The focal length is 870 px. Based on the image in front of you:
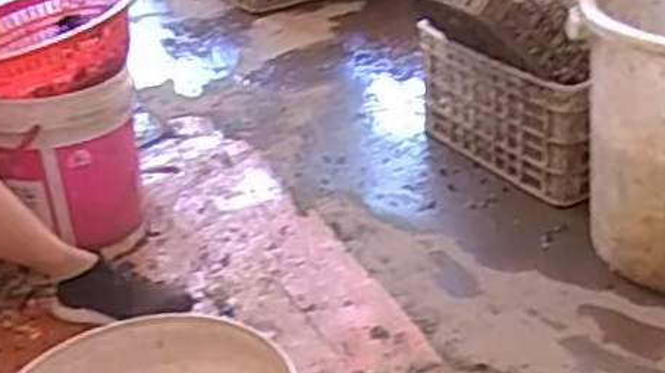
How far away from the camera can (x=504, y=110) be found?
1904 millimetres

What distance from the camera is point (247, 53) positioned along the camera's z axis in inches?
114.41

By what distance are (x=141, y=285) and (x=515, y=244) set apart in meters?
0.728

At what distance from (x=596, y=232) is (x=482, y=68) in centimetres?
49.9

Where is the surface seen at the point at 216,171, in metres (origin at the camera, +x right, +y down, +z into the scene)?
(-0.269, -0.036, 2.045)

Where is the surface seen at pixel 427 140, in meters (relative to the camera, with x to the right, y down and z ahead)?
(0.239, -0.115, 2.161)

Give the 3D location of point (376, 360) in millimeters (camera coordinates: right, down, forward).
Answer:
(73, 288, 1435)

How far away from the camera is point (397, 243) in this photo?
1.762 m

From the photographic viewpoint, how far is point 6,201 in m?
1.408

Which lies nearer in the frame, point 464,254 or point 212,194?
point 464,254

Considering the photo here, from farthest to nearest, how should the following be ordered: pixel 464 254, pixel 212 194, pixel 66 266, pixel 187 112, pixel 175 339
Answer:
pixel 187 112, pixel 212 194, pixel 464 254, pixel 66 266, pixel 175 339

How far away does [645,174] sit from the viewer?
145.8 cm

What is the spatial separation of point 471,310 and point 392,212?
375 mm

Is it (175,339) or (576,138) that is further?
(576,138)

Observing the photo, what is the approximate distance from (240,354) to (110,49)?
33.87 inches

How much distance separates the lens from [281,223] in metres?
1.822

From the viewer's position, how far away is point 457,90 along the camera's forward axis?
203.2cm

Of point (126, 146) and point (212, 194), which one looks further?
point (212, 194)

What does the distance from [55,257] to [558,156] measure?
3.331ft

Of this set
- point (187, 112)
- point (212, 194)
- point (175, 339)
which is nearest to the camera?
point (175, 339)

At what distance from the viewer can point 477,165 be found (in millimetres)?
2020

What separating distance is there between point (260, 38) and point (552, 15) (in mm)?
1426

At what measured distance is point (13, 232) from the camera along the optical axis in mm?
1427
